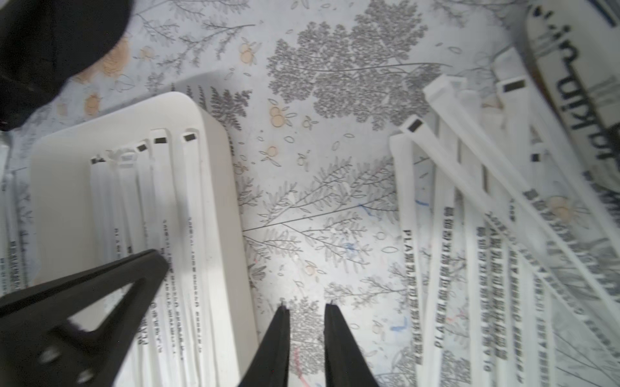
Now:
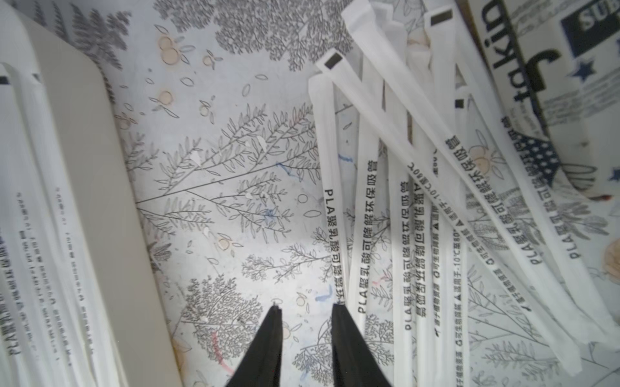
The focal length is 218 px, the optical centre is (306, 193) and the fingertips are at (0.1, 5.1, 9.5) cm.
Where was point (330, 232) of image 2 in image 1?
[408, 268]
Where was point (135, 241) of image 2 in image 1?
[239, 261]
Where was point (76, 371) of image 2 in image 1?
[186, 364]
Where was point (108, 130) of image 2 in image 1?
[229, 175]
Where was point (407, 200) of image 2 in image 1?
[484, 244]
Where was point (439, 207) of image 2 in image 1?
[518, 253]
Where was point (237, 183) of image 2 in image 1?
[324, 219]
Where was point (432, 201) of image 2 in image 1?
[511, 246]
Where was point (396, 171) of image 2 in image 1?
[472, 216]
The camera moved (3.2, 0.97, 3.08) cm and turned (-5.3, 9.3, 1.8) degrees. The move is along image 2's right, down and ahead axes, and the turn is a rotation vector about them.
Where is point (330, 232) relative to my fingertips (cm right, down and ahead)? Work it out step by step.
Match in image 1: (408, 268)
Lens distortion: small
Corrected for the turn = (408, 268) rotated by (5.3, -9.3, -1.8) degrees = (367, 240)
Parallax in x = 367 - 330 = 37 px
Pixels from centre = 367 - 306 = 61 px
Depth = (focal length * move right - pixels from centre * move ahead) / parallax = (218 * 3.2 - 61 * 3.08) / 37 = (697.6 - 187.88) / 37 = 509.72 / 37 = 13.8 cm
Right of the camera ~ 1.5 cm
Down from the camera ~ 2.3 cm
Offset = (right, down, depth) - fingertips = (1.5, 2.3, 13.8) - (0.1, 5.1, 9.5) = (1.4, -2.8, 4.3) cm
Would closing now pinch that exact spot? no
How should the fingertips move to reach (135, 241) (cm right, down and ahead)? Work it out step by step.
Match in image 1: (239, 261)
Lens distortion: small
Corrected for the turn = (239, 261) rotated by (5.3, -9.3, -1.8) degrees = (202, 246)
Parallax in x = 202 - 135 = 67 px
Pixels from centre = 202 - 306 = -104 px
Depth = (focal length * move right - pixels from centre * move ahead) / parallax = (218 * 3.2 - (-104) * 3.08) / 67 = (697.6 - (-320.32)) / 67 = 1017.92 / 67 = 15.2 cm
Right of the camera ~ -12.0 cm
Down from the camera ~ 3.1 cm
Offset = (right, down, depth) - fingertips = (-12.0, 3.1, 15.2) - (0.1, 5.1, 9.5) = (-12.1, -2.0, 5.7) cm
Would closing now pinch that exact spot? no
